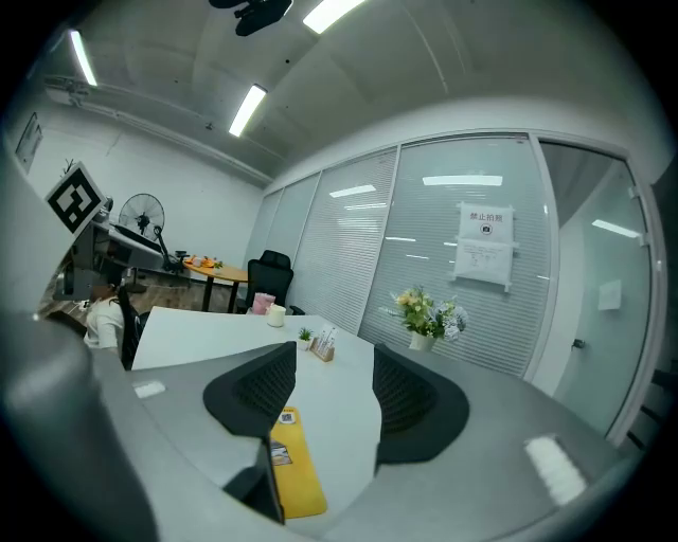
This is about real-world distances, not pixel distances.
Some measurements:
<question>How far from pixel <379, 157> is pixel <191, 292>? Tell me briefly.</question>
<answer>Estimated: 11.7 feet.</answer>
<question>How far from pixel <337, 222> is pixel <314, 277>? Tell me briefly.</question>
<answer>Estimated: 1.9 feet.</answer>
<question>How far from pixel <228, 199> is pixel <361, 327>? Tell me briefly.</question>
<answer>Estimated: 12.1 feet.</answer>
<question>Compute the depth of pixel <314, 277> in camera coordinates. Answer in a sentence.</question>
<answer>It's about 5.2 feet away.</answer>
